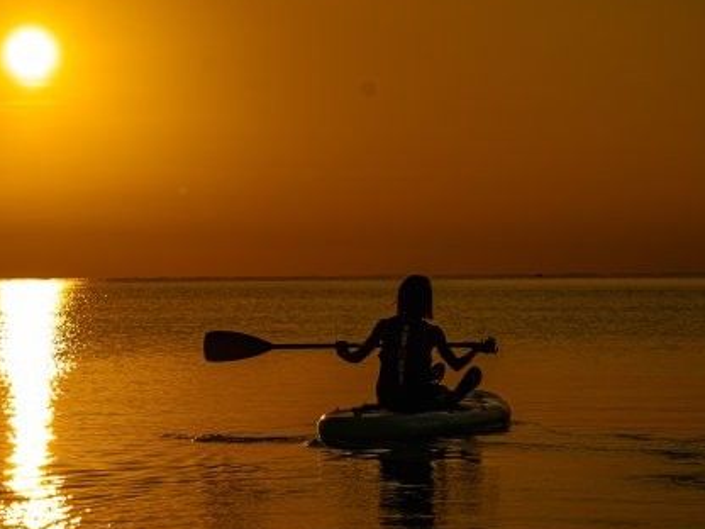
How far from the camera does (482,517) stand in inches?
649

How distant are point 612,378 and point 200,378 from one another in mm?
8805

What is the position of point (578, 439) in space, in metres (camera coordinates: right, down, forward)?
(2.98, 2.32, 23.94)

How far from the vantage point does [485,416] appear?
23.2 metres

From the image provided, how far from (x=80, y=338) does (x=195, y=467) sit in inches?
2029

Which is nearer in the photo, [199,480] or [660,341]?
[199,480]

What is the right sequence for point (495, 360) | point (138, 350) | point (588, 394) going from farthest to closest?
1. point (138, 350)
2. point (495, 360)
3. point (588, 394)

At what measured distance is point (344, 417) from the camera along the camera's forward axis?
2174 centimetres

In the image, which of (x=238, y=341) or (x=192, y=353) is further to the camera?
(x=192, y=353)

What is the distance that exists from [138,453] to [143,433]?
3067 mm

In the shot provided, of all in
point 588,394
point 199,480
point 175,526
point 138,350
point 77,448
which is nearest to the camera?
point 175,526

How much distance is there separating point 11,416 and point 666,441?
11.0 m

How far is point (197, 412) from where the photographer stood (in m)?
29.2

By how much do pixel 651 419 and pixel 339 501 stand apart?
432 inches

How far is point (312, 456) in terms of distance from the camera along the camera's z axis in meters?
21.7

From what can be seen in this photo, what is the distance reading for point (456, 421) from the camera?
22.4 metres

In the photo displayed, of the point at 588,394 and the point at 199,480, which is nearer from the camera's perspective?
the point at 199,480

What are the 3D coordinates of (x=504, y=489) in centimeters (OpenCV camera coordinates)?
(155, 230, 1851)

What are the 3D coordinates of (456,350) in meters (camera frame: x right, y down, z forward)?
(3.20, 2.64, 55.55)

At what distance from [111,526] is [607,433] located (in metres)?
10.7

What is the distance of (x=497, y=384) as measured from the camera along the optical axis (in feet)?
121

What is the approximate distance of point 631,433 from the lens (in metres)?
25.1

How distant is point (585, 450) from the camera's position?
2256cm
